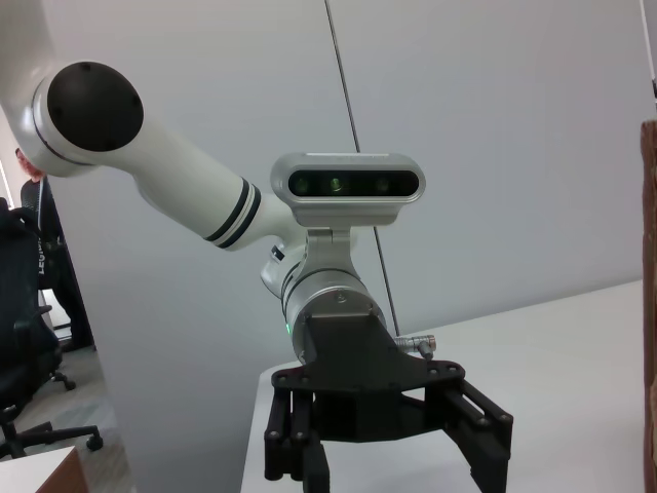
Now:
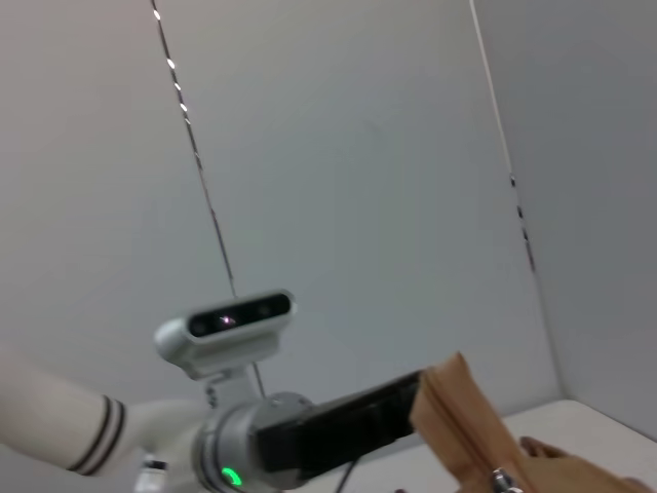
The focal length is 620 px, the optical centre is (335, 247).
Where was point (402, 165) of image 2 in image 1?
[536, 15]
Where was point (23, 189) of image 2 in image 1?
[161, 21]
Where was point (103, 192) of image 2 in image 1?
[236, 28]
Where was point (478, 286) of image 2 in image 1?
[605, 148]
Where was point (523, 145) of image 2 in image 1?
out of view
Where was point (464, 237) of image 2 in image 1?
[595, 95]
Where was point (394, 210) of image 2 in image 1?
[524, 62]
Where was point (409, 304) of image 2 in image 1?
[531, 163]
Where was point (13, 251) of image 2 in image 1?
[151, 82]
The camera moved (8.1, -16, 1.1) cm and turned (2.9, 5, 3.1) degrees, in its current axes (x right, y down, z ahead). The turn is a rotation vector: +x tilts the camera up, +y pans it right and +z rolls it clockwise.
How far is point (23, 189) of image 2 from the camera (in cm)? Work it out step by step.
In image 1: (161, 21)
Lens distortion: small
With the camera's turn undone = (161, 21) rotated by (-2.9, -5, -3.1) degrees = (93, 61)
Parallax in y = 61 - 189 = -128 px
Pixels from centre = 61 - 247 = -186 px
Depth = (focal length * move down - pixels from centre * move ahead) / parallax = (620 * (-16) - (-186) * 1.1) / (-128) = (-9920 - (-204.6)) / (-128) = -9715.4 / (-128) = 75.9 cm
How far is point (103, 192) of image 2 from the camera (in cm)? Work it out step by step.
In image 1: (236, 28)
Lens distortion: small
With the camera's turn undone = (236, 28) rotated by (-2.9, -5, -3.1) degrees = (171, 66)
Parallax in y = 66 - 192 = -126 px
Pixels from centre = 66 - 247 = -181 px
Depth = (focal length * move down - pixels from centre * move ahead) / parallax = (620 * (-16) - (-181) * 1.1) / (-126) = (-9920 - (-199.1)) / (-126) = -9720.9 / (-126) = 77.1 cm
